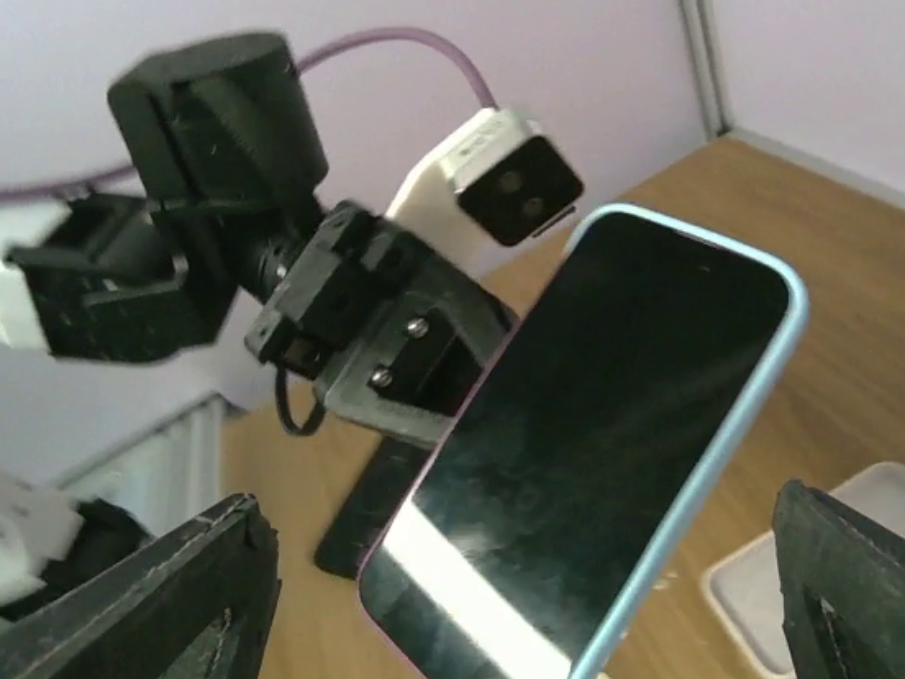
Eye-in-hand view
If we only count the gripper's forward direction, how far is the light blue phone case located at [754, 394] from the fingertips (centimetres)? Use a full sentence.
The fingertips would draw even with the light blue phone case after a forward move of 6.4 centimeters.
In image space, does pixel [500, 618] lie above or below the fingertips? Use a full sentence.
In the picture, pixel [500, 618] is below the fingertips.
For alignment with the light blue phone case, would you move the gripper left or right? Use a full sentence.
From the hand's current position, the light blue phone case is to the right.
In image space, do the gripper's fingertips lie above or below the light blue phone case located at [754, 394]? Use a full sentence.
The gripper's fingertips appear below the light blue phone case located at [754, 394] in the photo.
